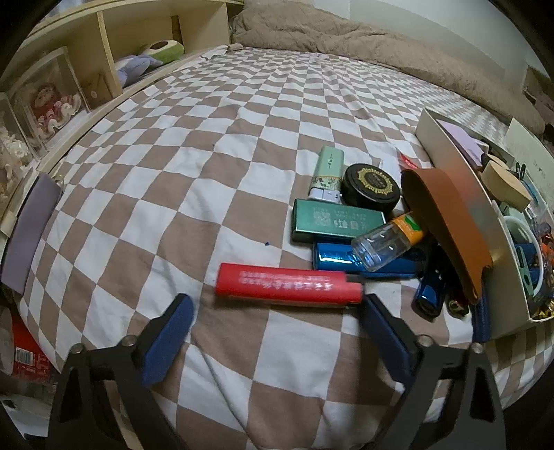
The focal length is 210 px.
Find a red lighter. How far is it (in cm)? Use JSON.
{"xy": [272, 285], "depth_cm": 10.1}
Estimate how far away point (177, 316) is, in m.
0.087
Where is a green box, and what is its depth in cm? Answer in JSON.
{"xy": [316, 221], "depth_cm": 13.0}
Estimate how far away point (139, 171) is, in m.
0.167
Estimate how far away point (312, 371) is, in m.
0.088
